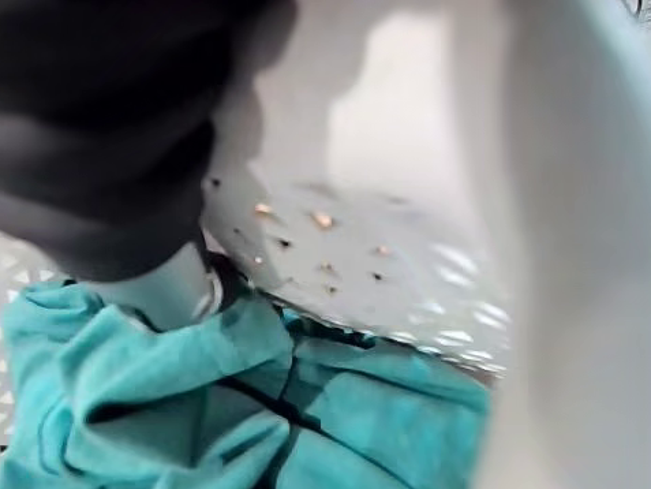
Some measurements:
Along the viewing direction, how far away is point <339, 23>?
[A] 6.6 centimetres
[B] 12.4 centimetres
[A]
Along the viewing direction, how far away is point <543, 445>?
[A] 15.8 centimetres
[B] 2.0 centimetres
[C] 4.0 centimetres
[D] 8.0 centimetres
[D]
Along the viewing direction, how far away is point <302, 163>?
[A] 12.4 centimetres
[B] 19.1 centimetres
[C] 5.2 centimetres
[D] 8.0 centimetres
[D]
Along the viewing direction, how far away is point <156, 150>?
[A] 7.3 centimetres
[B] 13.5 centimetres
[A]
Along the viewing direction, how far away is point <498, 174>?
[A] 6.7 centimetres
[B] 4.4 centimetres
[A]
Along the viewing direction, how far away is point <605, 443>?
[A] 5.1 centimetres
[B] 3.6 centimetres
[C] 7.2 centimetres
[C]
